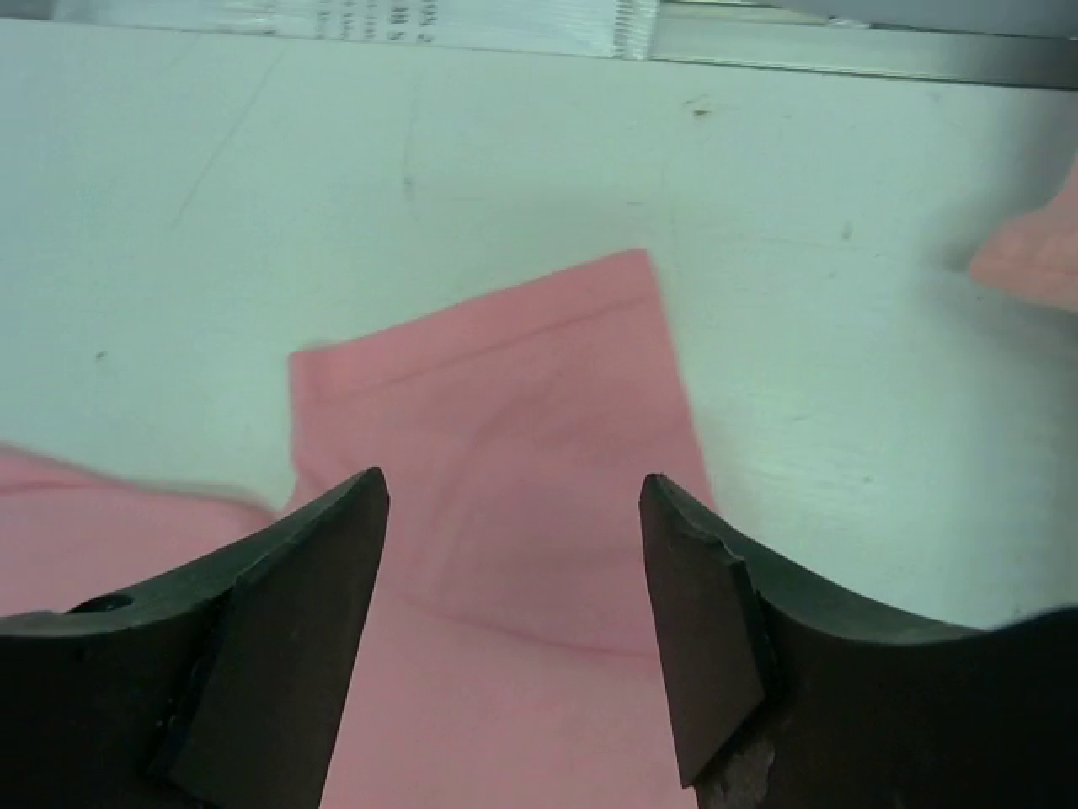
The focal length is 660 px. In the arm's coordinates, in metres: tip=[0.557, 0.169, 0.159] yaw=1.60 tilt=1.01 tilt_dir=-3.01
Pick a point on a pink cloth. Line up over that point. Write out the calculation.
Pink cloth: pixel (517, 412)
Spot straight below the gripper: (575, 489)
Error right in the image ≈ -0.025 m
Error up in the image ≈ 0.034 m
Image right, in the arm's axes = (cos(yaw), sin(yaw)) = (cos(1.60), sin(1.60)) = (-0.029, 1.000)
Image up, in the arm's axes = (-sin(yaw), cos(yaw)) = (-1.000, -0.029)
Move = error right * image right + error up * image up = -0.025 * (-0.029, 1.000) + 0.034 * (-1.000, -0.029) = (-0.033, -0.026) m
Goal = tip + move = (0.557, 0.169) + (-0.033, -0.026) = (0.524, 0.143) m
Distance to move = sqrt((-0.033)^2 + (-0.026)^2) = 0.042 m
Lined up already (within 0.02 m)? 0.042 >= 0.02, so no
